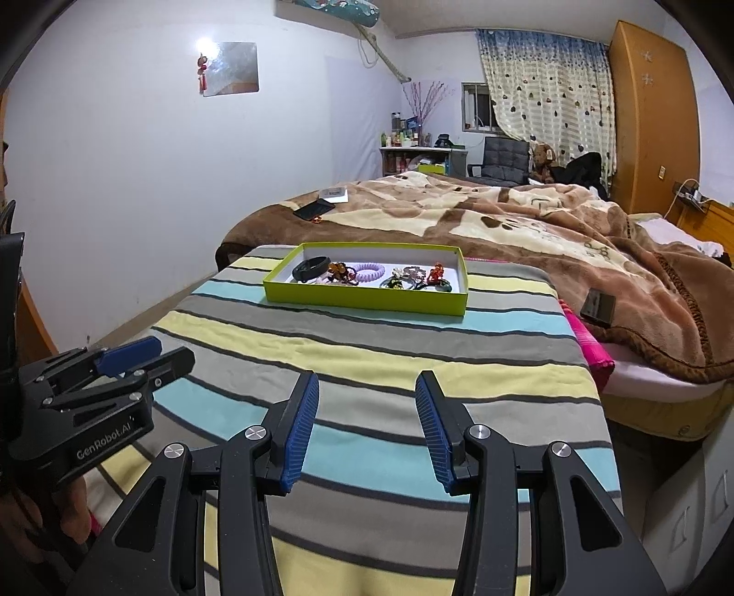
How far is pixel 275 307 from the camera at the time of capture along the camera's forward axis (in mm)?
378

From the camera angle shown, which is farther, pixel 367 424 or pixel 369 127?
pixel 369 127

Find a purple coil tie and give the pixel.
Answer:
(369, 272)

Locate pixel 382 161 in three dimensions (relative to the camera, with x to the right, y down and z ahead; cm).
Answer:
(17.5, -144.3, 250.9)

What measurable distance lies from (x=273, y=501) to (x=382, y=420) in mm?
110

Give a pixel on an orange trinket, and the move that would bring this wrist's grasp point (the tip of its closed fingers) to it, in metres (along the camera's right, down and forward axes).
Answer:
(340, 269), offset (-0.036, -0.090, 0.266)

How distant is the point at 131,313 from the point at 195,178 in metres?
0.832

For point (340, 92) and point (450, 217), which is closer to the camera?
point (450, 217)

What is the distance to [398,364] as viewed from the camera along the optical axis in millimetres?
274

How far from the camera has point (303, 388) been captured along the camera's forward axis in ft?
0.345

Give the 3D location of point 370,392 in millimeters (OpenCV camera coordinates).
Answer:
(5, 76, 246)

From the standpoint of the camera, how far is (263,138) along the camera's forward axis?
4.869 feet

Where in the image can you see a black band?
[311,267]

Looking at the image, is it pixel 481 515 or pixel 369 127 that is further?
pixel 369 127

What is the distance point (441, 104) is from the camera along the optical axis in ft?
7.273

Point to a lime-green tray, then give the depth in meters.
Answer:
(367,300), 0.356 meters

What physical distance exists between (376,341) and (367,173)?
2.451m

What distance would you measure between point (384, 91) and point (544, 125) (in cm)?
155.0

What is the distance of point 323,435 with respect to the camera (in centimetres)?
20.8

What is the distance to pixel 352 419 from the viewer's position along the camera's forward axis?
22.2cm

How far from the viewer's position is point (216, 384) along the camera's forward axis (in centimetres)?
25.6
